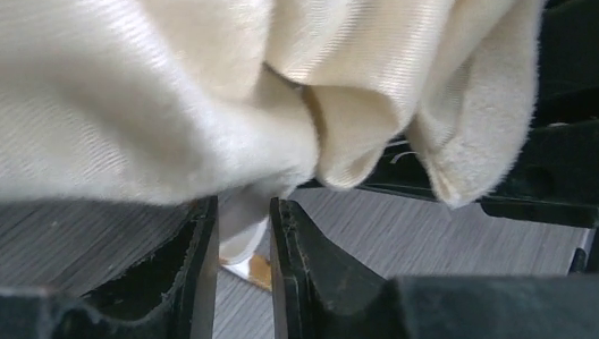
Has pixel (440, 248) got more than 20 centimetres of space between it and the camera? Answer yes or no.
yes

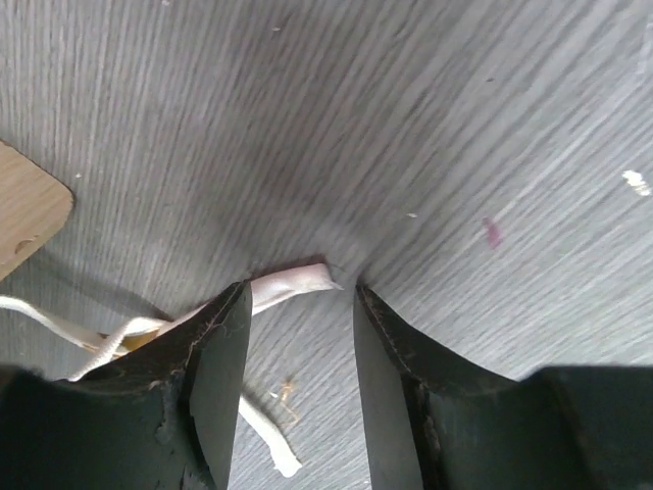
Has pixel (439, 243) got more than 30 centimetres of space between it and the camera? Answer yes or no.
no

